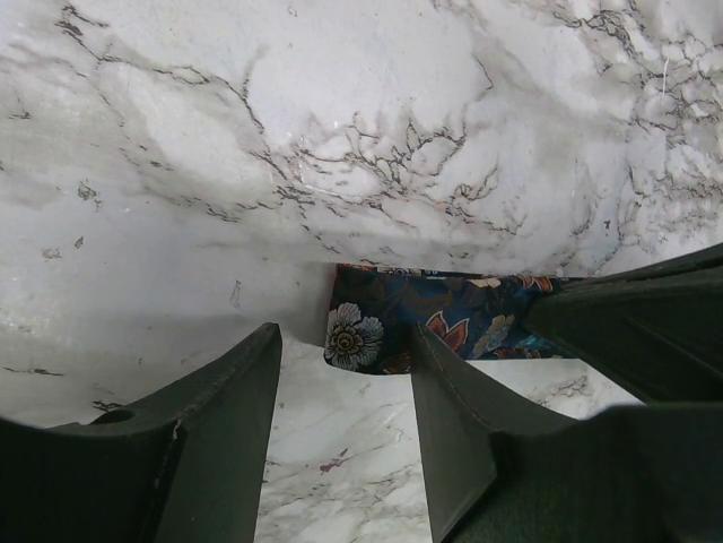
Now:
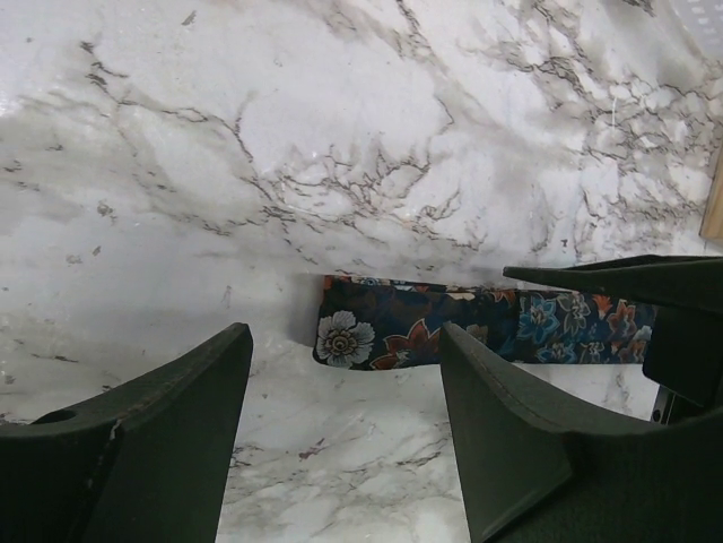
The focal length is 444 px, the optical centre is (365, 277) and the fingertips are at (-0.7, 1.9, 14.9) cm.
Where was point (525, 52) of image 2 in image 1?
[573, 4]
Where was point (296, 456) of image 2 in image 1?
[317, 469]
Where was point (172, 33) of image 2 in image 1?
out of view
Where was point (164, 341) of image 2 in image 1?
[164, 347]
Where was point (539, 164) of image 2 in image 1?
[584, 136]
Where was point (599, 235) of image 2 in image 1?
[643, 216]
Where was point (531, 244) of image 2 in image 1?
[572, 227]
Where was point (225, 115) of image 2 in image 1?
[230, 76]
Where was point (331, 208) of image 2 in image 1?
[355, 188]
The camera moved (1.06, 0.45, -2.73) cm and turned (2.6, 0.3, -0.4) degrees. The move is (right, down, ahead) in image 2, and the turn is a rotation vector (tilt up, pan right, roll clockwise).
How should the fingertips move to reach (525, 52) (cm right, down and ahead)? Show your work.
Same point in image 1: (573, 4)
Lens distortion: small
With the camera's turn undone = (573, 4) rotated by (-2.6, -0.3, 0.4) degrees = (567, 33)
Shift in x = 567 - 525 = 42 px
Pixels from centre = 567 - 365 = 202 px
Depth = (focal length * move right - pixels from centre * move ahead) / shift = (444 * 1.06 - 202 * (-2.73)) / 42 = (470.64 - (-551.46)) / 42 = 1022.1 / 42 = 24.3 cm
Right of the camera ≈ 8.9 cm
Down from the camera ≈ -12.4 cm
From the fingertips = (right, down, depth) - fingertips = (8.9, -12.4, 24.3) - (-0.7, 1.9, 14.9) = (9.6, -14.3, 9.4) cm
Would the fingertips close on that exact spot? no
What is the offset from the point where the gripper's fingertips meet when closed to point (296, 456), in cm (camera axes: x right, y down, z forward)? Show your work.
Same point in image 1: (317, 469)
Lens distortion: small
With the camera's turn undone = (317, 469) rotated by (-2.6, -0.3, 0.4) degrees = (312, 493)
Shift in y = 493 - 456 = 37 px
Pixels from centre = 493 - 277 = 216 px
Depth = (focal length * move down - pixels from centre * move ahead) / shift = (444 * 0.45 - 216 * (-2.73)) / 37 = (199.8 - (-589.68)) / 37 = 789.48 / 37 = 21.3 cm
Right of the camera = (x - centre x) * depth / focal length = (296 - 365) * 21.3 / 444 = -3.3 cm
Down from the camera = (y - centre y) * depth / focal length = (456 - 277) * 21.3 / 444 = 8.6 cm
From the fingertips = (right, down, depth) - fingertips = (-3.3, 8.6, 21.3) - (-0.7, 1.9, 14.9) = (-2.6, 6.7, 6.4) cm
Would the fingertips close on that exact spot? no
